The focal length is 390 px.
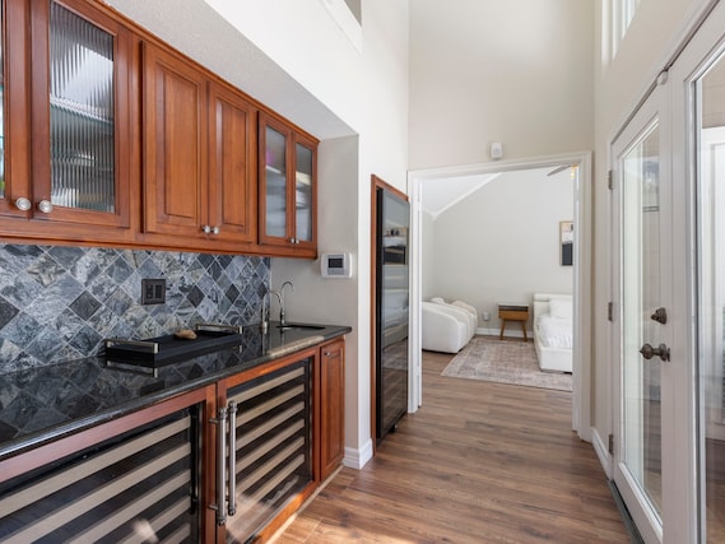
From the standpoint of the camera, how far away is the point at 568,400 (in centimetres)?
383

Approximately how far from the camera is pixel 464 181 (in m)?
6.98

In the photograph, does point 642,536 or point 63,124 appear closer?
point 63,124

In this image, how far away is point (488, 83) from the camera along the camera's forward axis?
10.5ft

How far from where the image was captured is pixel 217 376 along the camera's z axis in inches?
54.5

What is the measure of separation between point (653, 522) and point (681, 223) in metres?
1.32

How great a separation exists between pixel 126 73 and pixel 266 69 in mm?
564

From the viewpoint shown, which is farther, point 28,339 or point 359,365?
point 359,365

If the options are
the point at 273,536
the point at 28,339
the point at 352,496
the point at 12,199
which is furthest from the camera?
the point at 352,496

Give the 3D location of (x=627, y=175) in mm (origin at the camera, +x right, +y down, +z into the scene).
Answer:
(1460, -536, 2214)

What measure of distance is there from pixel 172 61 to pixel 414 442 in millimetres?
2748

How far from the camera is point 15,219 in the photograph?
3.46 ft

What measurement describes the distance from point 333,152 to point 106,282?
153cm

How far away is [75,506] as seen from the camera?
0.99 meters

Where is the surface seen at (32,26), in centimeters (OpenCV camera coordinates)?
(-97, -72, 109)

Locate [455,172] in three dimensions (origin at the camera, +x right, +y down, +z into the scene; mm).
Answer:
(777, -837, 3303)

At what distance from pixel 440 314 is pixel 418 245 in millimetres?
2402

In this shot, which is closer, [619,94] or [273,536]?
[273,536]

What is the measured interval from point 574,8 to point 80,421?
3846 millimetres

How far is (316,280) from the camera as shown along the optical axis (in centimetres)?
259

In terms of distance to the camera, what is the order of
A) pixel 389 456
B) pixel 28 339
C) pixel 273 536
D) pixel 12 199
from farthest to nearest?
pixel 389 456 → pixel 273 536 → pixel 28 339 → pixel 12 199

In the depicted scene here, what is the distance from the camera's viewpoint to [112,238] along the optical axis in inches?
52.1

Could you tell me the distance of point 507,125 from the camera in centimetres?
316
